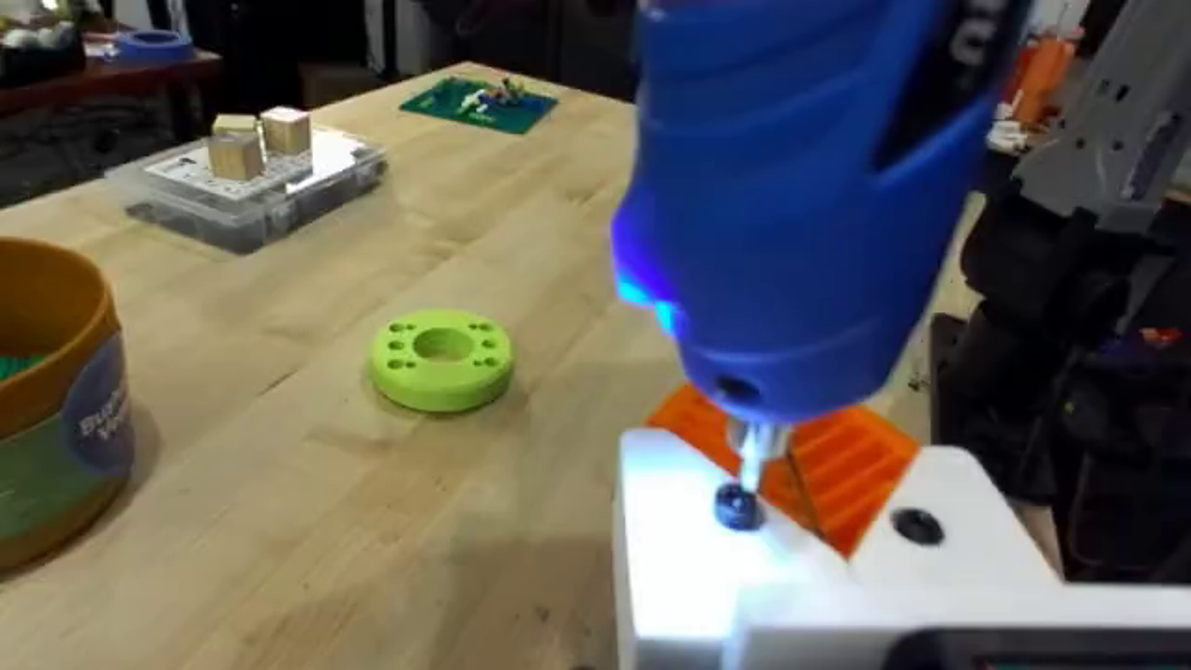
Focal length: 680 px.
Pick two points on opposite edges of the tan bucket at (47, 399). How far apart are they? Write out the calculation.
True size ≈ 13.2 cm
Edge pixels: (67, 250), (67, 542)
Size in the image = 542 − 250 = 292 px
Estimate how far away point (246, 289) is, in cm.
47.9
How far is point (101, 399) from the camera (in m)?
0.286
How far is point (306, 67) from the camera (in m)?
1.935
